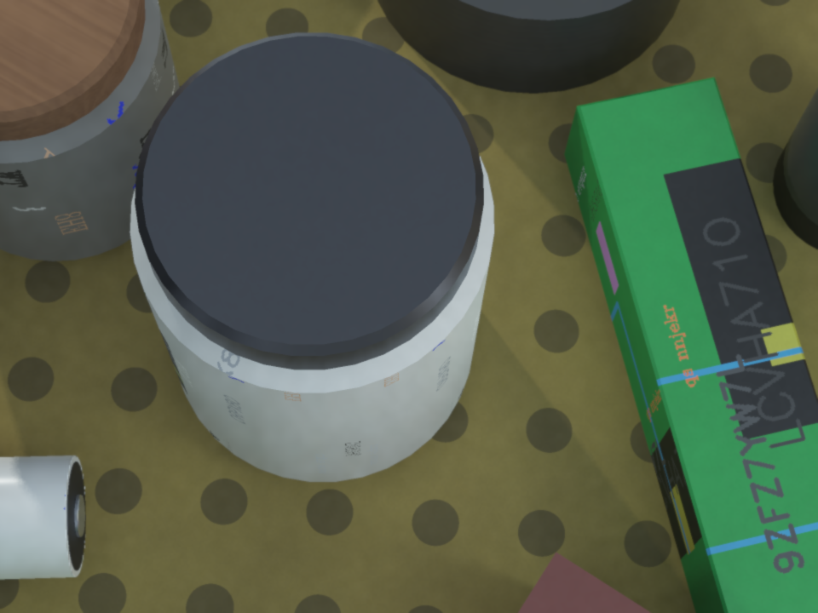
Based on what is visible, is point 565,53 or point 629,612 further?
point 565,53

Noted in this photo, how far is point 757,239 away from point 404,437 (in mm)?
112

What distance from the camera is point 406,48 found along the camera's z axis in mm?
536

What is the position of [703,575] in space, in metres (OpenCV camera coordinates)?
(0.079, 0.072, 0.463)

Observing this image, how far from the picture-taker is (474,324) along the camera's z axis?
43.6cm

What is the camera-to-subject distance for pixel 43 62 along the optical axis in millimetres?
424

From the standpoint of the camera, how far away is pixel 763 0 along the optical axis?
1.784ft

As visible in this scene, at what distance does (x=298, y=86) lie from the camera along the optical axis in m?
0.400

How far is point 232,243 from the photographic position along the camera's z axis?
0.388 metres

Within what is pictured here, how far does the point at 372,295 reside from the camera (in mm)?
384

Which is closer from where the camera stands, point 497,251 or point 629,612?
point 629,612

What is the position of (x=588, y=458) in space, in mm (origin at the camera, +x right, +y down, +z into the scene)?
(51, 44, 497)

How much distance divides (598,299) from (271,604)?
0.130 meters

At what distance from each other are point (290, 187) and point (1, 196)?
4.15 inches

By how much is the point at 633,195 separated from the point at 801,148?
0.165 feet

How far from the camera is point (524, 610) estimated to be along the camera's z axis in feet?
1.400

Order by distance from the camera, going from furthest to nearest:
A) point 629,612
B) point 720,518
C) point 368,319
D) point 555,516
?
point 555,516 → point 720,518 → point 629,612 → point 368,319
